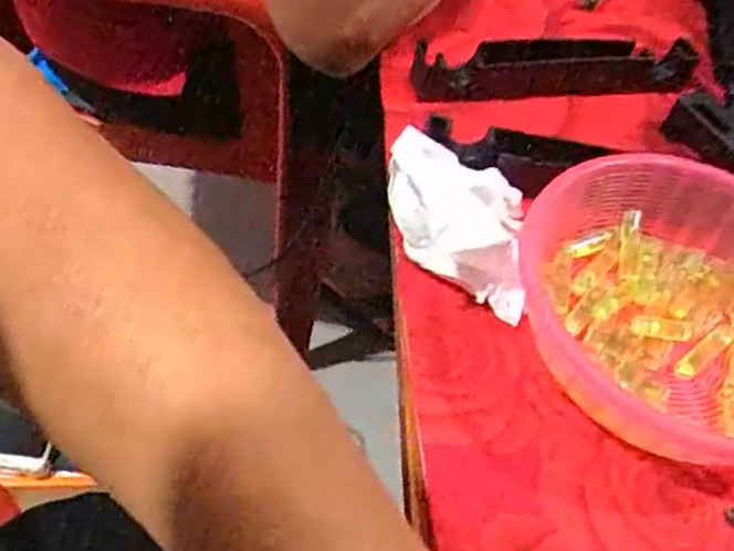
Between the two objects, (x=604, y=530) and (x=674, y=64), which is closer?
(x=604, y=530)

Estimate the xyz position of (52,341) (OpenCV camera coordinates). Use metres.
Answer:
(-0.078, 0.016, 0.189)

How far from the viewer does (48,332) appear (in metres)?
0.189

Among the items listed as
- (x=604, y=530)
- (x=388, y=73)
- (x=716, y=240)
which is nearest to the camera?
(x=604, y=530)

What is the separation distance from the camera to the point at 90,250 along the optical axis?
0.645 ft

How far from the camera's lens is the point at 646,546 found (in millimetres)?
323

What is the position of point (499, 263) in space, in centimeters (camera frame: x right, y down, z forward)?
(6.5, -0.6, 37.6)

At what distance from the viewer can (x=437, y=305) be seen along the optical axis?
1.251 ft

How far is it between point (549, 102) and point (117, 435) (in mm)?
398

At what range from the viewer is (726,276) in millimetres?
413

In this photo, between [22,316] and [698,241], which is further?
[698,241]

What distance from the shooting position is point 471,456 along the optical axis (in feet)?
1.112

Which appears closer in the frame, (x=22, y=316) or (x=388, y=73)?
(x=22, y=316)

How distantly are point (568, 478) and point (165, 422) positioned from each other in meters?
0.211

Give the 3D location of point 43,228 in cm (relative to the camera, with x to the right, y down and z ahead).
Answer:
(-8.3, -1.2, 19.7)

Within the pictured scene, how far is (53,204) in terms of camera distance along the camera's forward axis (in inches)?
7.90

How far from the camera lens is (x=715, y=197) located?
0.409 m

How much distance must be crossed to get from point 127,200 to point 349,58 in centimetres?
31.9

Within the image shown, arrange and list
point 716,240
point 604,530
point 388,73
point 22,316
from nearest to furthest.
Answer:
1. point 22,316
2. point 604,530
3. point 716,240
4. point 388,73

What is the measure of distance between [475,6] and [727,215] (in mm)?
211

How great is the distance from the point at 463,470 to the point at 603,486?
0.061 meters

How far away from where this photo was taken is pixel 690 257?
41.9 cm
